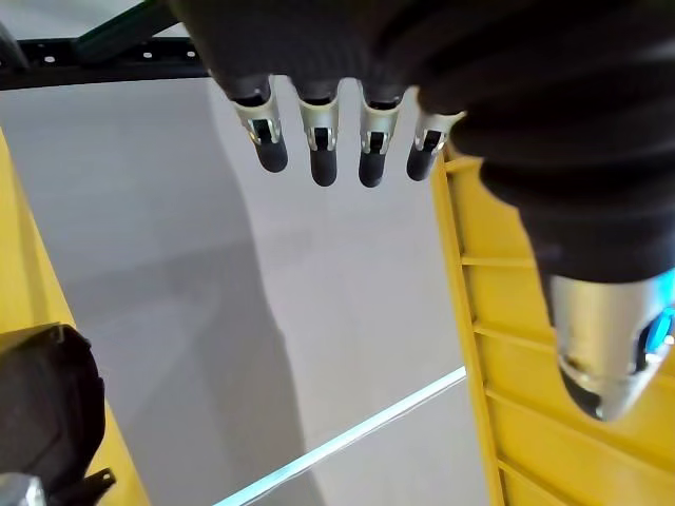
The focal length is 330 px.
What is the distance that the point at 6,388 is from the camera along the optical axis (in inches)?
6.49

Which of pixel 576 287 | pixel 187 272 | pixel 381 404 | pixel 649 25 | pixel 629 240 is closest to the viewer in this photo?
pixel 649 25

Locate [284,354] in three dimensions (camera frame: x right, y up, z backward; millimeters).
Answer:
(-143, -196, -780)

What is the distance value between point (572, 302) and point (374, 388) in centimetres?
82.3

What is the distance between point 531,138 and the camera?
0.063m

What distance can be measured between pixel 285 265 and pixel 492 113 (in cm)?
73.0

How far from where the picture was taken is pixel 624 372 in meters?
0.145

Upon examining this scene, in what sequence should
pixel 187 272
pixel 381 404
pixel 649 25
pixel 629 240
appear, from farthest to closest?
pixel 381 404 > pixel 187 272 > pixel 629 240 > pixel 649 25

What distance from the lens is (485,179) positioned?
0.075m

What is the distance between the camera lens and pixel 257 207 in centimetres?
73.9

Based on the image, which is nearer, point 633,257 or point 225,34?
point 225,34

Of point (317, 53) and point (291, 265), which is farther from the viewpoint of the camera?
point (291, 265)

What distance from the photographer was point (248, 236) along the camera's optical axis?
732 mm

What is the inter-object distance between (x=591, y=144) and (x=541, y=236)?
0.028 metres

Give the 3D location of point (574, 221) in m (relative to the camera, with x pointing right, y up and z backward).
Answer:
(0.052, 0.011, -0.075)

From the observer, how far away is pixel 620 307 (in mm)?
125

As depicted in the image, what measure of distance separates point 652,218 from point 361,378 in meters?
0.859

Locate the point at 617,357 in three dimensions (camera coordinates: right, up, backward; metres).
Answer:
(0.116, -0.037, -0.141)

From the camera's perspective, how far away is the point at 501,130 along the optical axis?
63mm

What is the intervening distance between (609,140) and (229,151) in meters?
0.755

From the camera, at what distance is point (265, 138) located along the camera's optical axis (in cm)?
17.3

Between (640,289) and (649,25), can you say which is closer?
(649,25)

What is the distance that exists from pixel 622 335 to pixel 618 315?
12 millimetres
